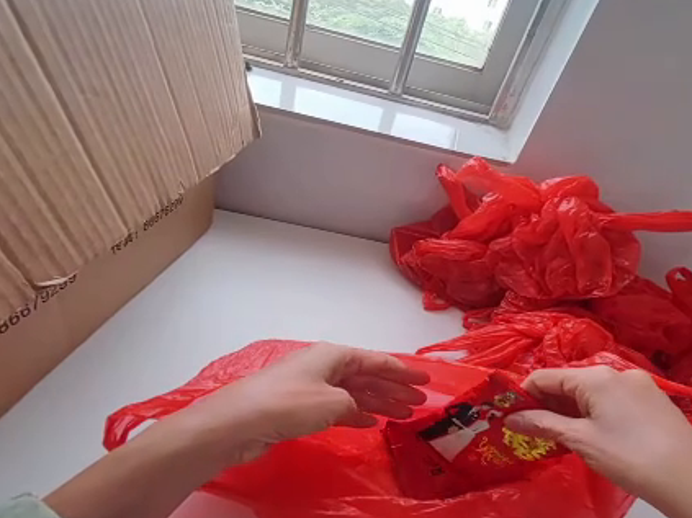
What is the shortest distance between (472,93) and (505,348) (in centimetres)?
48.1

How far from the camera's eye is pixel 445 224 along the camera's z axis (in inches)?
21.34

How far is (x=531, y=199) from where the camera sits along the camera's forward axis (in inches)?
17.72

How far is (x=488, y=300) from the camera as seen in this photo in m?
0.49

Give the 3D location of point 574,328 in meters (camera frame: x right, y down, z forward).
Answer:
(0.185, 0.075, 0.391)

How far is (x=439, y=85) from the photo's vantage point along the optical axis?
72.8 centimetres

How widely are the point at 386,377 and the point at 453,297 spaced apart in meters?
0.21

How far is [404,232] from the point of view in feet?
1.78

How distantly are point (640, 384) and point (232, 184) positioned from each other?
0.51 metres

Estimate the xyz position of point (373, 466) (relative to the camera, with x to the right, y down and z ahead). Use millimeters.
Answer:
(19, 177, 326)

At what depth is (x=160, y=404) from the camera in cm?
26.2

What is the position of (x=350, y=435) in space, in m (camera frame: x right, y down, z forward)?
(0.004, 0.154, 0.340)

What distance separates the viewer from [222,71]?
39.9 centimetres

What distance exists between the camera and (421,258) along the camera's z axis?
514 millimetres

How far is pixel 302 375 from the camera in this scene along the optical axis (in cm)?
25.6
